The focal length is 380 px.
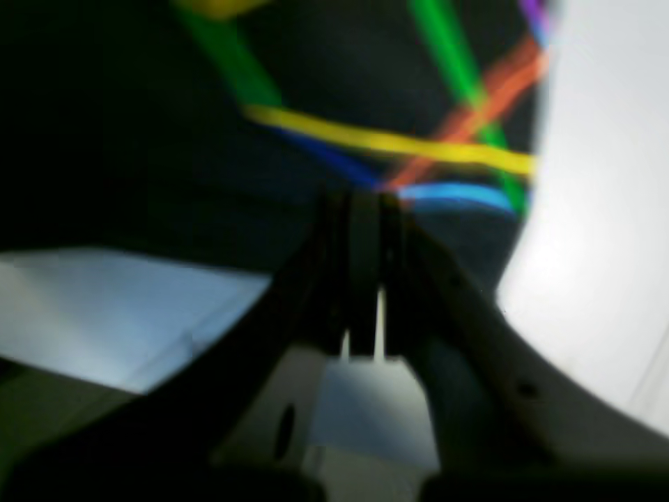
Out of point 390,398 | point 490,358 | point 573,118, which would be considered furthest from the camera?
point 390,398

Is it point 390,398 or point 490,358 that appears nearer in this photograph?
point 490,358

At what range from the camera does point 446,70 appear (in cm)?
12.9

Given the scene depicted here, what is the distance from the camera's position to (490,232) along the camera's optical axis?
0.14 m

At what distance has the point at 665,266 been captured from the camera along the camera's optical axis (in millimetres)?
135

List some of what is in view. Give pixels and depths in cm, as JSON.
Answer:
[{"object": "printed fabric", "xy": [377, 139], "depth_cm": 14.1}]

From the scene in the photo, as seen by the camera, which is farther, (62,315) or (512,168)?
(62,315)

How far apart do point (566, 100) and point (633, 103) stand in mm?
22

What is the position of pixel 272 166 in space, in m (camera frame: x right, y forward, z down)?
(-0.024, 0.153, -0.033)

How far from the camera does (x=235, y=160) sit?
0.15 metres

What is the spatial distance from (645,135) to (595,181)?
2.1 centimetres

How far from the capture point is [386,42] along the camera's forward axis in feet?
0.43

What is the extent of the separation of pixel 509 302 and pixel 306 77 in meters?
0.12

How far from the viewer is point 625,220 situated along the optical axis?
0.13 meters

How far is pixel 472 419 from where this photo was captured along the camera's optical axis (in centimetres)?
6.1

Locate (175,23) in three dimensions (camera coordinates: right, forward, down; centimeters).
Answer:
(-5.6, 14.2, -8.1)

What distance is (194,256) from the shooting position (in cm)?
17.3

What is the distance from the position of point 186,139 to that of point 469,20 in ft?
0.37
